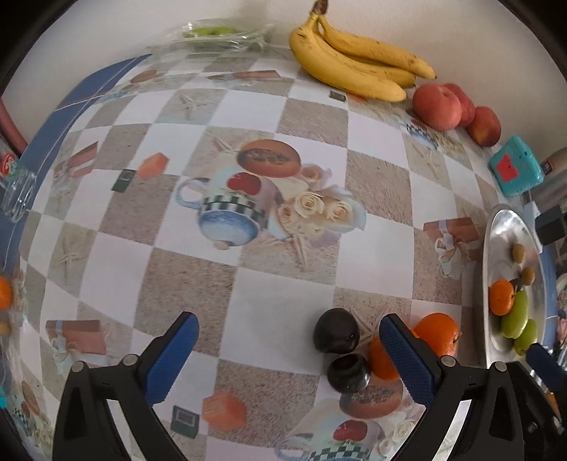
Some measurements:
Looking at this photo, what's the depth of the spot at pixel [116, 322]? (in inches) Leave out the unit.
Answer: 5
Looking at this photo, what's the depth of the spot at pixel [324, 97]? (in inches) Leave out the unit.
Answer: 8
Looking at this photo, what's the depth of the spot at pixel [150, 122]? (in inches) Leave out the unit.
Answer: 7
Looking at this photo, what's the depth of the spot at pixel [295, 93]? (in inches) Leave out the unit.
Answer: 8
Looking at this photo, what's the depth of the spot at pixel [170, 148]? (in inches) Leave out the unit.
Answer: 6
